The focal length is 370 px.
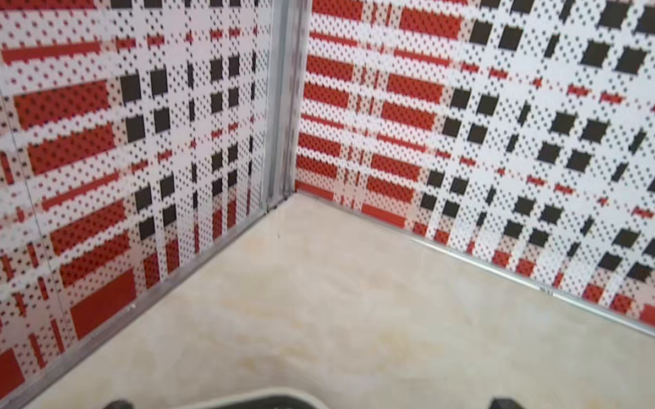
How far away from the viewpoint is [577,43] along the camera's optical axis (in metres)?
0.381

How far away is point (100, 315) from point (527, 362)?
405 mm

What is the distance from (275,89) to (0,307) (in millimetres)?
358

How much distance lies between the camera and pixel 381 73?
46.7cm

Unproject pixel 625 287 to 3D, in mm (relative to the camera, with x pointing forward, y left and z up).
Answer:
(461, -354, -94)

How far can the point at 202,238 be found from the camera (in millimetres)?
464

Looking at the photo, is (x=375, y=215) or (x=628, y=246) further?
(x=375, y=215)

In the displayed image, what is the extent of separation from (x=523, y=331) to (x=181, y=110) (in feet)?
1.311

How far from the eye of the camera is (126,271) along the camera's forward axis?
14.23 inches

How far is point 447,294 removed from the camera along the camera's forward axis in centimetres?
40.7

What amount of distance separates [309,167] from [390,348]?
298 millimetres

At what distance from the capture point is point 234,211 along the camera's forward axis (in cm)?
51.1

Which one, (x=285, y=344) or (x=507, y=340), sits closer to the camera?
(x=285, y=344)

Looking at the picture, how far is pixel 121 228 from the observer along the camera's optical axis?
34.0cm

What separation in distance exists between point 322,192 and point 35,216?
374mm

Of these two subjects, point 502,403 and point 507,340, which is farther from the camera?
point 507,340

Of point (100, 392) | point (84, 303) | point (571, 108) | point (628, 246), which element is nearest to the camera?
point (100, 392)

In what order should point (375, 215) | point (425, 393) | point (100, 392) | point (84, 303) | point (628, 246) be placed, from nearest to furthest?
point (100, 392), point (425, 393), point (84, 303), point (628, 246), point (375, 215)

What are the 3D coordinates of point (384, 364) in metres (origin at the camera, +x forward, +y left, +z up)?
(0.318, -0.048, -0.128)

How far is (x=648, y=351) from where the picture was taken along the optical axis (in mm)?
384

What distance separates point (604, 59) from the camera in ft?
1.244

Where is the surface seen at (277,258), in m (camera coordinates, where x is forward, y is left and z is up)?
(0.415, 0.058, -0.057)

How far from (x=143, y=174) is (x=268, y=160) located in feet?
0.739
